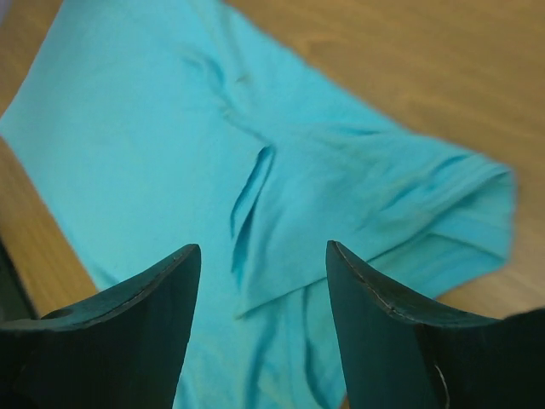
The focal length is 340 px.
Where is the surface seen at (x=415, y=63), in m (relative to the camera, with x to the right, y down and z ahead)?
(0.110, -0.112, 0.260)

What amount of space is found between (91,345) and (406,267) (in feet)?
0.743

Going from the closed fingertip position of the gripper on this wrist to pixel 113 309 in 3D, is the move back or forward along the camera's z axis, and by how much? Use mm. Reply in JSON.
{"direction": "back", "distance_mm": 72}

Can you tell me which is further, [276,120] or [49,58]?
[49,58]

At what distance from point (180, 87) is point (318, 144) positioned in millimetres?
181

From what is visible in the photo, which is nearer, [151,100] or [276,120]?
[276,120]

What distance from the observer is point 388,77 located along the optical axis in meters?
0.268

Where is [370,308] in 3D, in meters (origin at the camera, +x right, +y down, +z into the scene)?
(0.024, 0.025, 0.082)

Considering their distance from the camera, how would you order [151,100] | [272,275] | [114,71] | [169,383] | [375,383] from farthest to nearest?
[114,71] > [151,100] > [272,275] > [169,383] > [375,383]

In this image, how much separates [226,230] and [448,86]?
219 mm

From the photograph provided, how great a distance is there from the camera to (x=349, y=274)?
10.4 centimetres

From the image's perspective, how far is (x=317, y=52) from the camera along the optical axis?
0.299m

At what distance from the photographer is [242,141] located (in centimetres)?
31.4

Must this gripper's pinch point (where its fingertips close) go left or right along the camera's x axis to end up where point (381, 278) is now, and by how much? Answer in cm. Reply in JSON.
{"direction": "right", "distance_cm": 3.7}

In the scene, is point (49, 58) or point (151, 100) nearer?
point (151, 100)

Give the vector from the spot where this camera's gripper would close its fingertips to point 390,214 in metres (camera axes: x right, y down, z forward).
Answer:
(0.090, -0.014, 0.096)

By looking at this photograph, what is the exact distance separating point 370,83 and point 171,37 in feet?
0.782

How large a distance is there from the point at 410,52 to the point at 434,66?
0.076 feet

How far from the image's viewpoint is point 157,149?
14.64 inches

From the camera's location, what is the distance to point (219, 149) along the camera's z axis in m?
0.333

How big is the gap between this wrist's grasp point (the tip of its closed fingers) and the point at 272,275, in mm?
143

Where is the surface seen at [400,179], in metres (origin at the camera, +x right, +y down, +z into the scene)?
(0.092, -0.020, 0.244)

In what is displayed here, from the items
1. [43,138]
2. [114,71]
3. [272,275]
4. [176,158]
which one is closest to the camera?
[272,275]

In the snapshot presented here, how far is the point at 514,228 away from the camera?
0.728 feet

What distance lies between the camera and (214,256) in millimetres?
324

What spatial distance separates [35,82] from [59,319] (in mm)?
574

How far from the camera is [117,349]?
71mm
